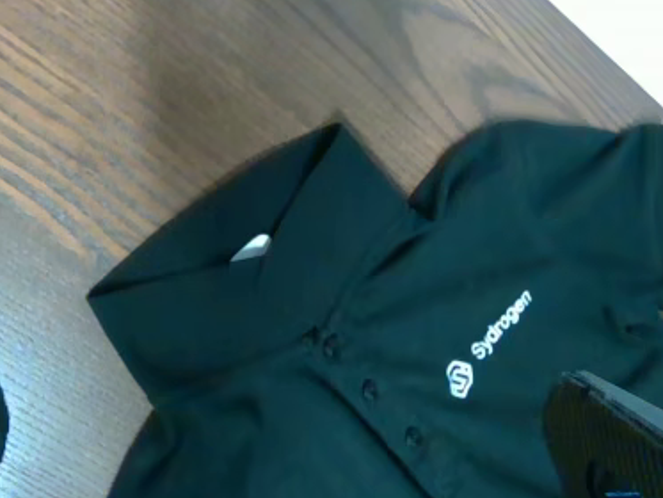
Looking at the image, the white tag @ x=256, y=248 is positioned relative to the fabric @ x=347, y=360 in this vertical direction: up.
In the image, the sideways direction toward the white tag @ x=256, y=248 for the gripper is left.
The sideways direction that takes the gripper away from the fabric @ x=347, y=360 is left.
